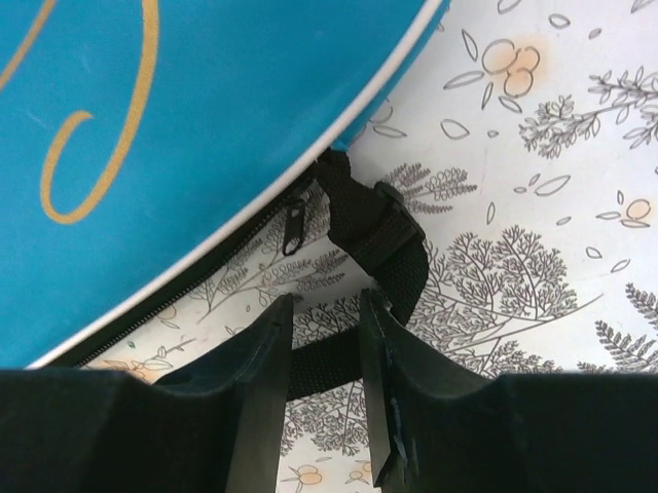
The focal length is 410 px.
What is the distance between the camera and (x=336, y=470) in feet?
0.64

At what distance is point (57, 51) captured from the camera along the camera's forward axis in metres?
0.10

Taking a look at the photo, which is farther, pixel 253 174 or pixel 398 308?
pixel 398 308

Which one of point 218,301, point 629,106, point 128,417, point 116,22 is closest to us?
point 128,417

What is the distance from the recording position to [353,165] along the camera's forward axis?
0.421 feet

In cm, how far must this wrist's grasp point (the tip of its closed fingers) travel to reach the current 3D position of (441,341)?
5.0

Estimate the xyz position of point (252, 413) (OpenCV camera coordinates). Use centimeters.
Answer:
(-1.4, 2.9, 7.2)

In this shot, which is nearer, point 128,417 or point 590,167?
point 128,417

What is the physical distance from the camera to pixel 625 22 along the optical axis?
0.360ft

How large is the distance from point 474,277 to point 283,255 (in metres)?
0.07

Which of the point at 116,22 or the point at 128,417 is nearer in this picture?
the point at 128,417

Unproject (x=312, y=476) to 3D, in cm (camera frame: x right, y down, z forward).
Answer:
(-0.8, 11.1, 19.7)

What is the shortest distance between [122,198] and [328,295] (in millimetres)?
76

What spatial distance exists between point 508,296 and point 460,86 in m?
0.08

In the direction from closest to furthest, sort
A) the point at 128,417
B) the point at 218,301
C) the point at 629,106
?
the point at 128,417
the point at 629,106
the point at 218,301

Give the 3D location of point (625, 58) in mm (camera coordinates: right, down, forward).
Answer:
(84, -55, 114)

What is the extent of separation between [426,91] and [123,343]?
146 millimetres

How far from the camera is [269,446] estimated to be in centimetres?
9.2

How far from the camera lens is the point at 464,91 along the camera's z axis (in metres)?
0.12

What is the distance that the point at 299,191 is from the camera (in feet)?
0.43

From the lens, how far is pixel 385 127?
123mm

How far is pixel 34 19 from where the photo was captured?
96 mm

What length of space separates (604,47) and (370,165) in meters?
0.07

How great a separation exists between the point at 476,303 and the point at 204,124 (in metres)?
0.11

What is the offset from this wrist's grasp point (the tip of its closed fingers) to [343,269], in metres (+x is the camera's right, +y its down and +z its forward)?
(0.007, -0.012, -0.004)

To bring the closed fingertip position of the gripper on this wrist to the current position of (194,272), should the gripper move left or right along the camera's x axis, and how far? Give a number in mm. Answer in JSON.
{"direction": "left", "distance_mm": 43}

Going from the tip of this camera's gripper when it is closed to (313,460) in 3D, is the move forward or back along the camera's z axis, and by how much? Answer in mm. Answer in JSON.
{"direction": "forward", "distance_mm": 43}
